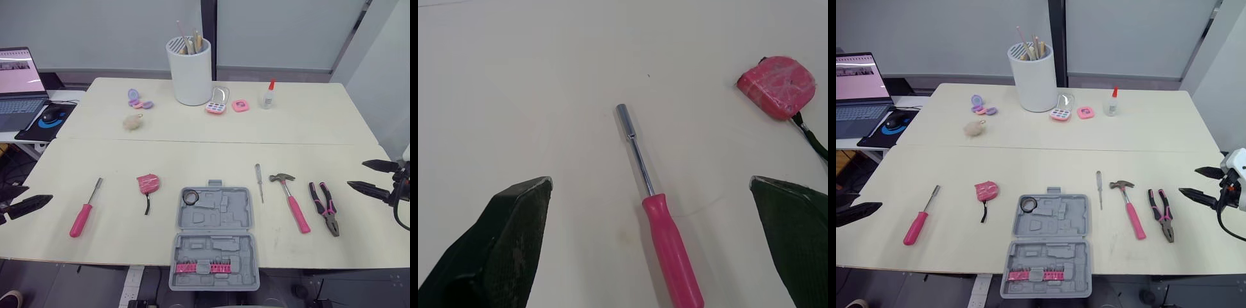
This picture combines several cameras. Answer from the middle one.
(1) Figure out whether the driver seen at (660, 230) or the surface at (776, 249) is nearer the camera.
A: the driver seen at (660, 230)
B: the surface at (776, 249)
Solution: B
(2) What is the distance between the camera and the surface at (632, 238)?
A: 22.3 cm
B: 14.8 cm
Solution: A
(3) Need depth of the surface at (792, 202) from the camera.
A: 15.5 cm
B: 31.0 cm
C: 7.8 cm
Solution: C
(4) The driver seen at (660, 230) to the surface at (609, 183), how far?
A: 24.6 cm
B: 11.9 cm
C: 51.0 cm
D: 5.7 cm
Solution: D
